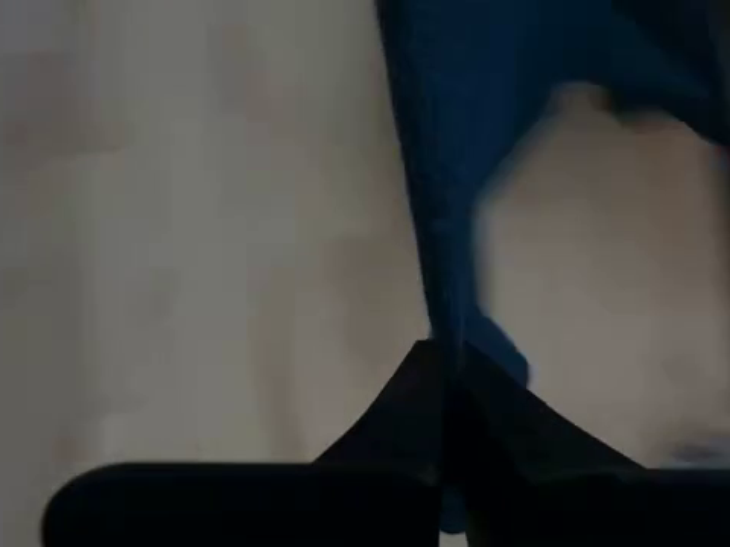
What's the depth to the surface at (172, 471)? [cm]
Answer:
3.6 centimetres
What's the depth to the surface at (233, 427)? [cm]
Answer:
36.3 centimetres
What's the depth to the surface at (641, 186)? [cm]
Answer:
40.4 centimetres
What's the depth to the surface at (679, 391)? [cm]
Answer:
39.3 centimetres
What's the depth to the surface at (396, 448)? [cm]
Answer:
6.0 centimetres
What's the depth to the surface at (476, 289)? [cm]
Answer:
38.6 centimetres
